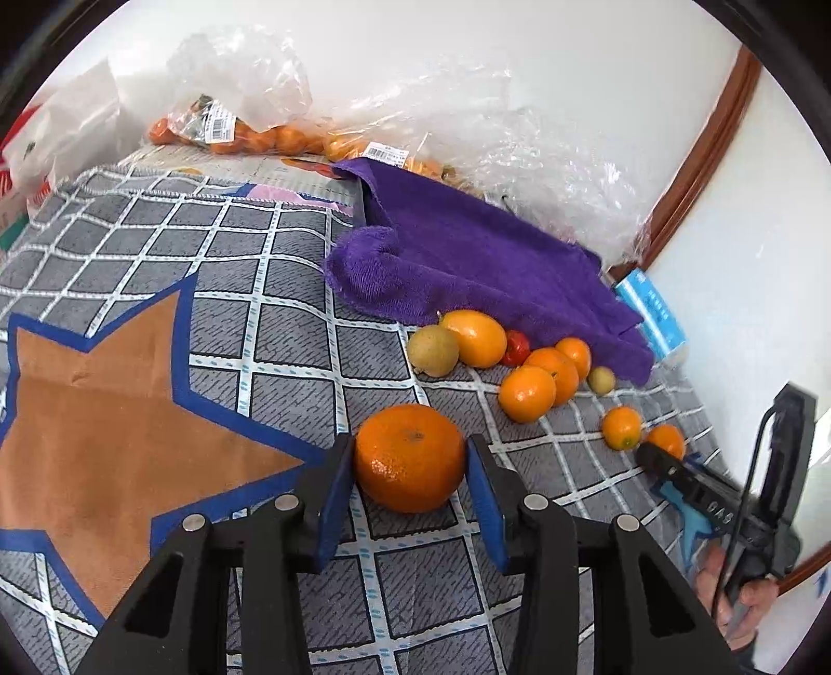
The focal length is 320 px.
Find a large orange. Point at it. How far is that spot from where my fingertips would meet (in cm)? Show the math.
Where the fingertips would meet: at (409, 444), depth ≈ 13.1 cm
Large orange: at (408, 448), depth ≈ 10.3 cm
Forward = object depth - fingertip depth = 10.3 - 13.1 = -2.8 cm
Right of the fingertips ≈ 0.0 cm
Down from the fingertips ≈ -0.6 cm
Straight-line distance = sqrt(forward^2 + right^2 + down^2) = sqrt((-2.8)^2 + 0.0^2 + (-0.6)^2) = 2.9 cm
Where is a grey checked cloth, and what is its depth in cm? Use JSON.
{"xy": [411, 596], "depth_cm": 8.8}
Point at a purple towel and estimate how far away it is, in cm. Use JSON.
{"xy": [431, 249], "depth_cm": 25.8}
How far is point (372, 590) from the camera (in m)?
0.086
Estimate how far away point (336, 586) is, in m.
0.083
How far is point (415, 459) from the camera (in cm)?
10.1
